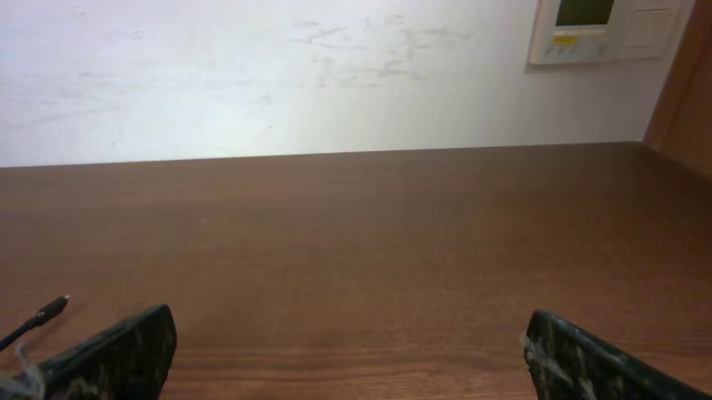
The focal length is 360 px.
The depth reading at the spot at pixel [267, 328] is 30.7 centimetres.
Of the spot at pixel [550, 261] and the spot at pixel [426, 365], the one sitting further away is the spot at pixel [550, 261].
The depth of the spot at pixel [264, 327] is 30.7 centimetres.
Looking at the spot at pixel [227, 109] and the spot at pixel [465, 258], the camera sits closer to the spot at pixel [465, 258].
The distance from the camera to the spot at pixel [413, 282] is 34.9 centimetres.
